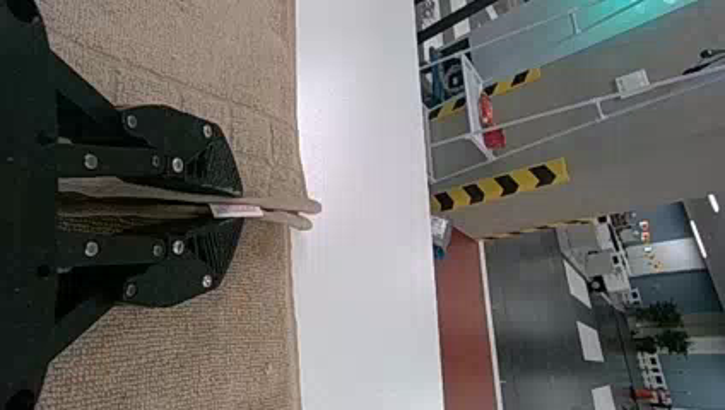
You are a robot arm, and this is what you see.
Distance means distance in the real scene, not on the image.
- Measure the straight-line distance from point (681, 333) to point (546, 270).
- The vector from point (681, 333) to point (546, 270) has a length of 9.54 m.
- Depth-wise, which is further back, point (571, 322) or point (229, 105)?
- Of the pair point (571, 322) and point (229, 105), the one farther out is point (571, 322).
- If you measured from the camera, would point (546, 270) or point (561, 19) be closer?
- Of point (561, 19) and point (546, 270), the one nearer the lens is point (561, 19).
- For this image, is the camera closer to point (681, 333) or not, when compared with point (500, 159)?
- No
